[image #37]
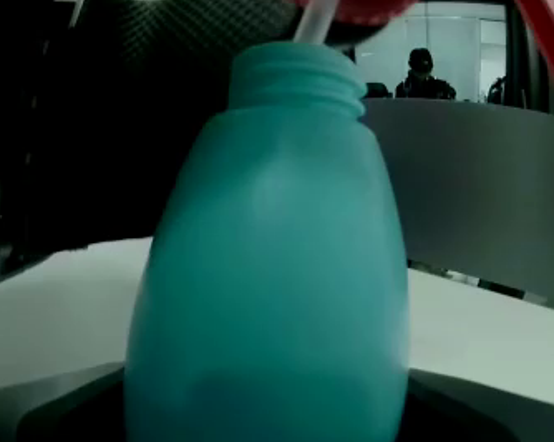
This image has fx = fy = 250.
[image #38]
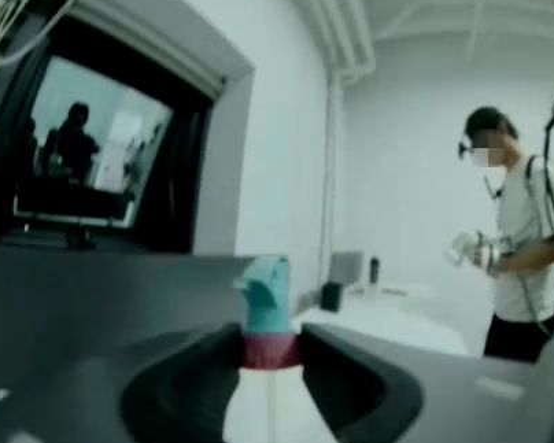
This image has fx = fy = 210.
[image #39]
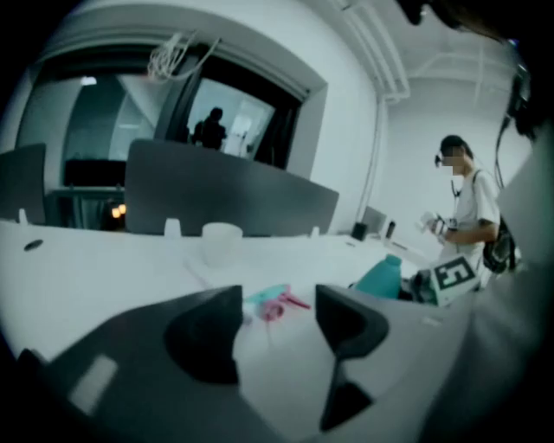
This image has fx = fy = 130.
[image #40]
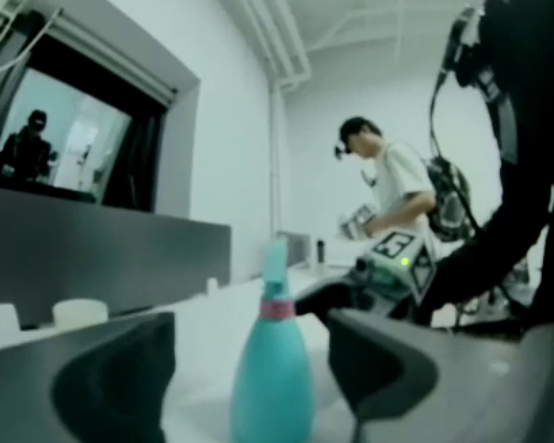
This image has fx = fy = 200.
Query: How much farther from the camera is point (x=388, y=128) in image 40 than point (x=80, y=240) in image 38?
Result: 1246 mm
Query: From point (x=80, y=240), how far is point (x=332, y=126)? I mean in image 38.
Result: around 1907 mm
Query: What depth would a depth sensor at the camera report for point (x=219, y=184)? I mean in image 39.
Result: around 312 mm
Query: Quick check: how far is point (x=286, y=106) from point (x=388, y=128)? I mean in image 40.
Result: around 1194 mm
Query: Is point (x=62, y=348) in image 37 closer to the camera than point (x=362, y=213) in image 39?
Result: yes
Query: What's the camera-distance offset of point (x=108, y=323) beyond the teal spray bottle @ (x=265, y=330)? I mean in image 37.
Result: around 121 mm
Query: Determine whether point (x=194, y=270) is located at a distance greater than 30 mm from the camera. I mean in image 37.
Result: yes
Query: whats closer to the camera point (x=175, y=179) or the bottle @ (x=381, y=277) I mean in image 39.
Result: the bottle @ (x=381, y=277)
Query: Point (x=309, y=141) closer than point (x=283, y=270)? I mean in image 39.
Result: no
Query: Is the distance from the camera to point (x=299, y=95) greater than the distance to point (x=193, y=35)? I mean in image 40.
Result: yes
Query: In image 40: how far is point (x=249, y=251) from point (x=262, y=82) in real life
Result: around 1641 mm
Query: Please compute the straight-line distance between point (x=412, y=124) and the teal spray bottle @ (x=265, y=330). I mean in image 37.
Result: around 375 mm
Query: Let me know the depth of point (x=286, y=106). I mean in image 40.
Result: around 2291 mm
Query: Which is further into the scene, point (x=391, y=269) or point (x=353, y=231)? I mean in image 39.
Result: point (x=353, y=231)
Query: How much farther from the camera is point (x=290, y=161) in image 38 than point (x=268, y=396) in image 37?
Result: 1043 mm
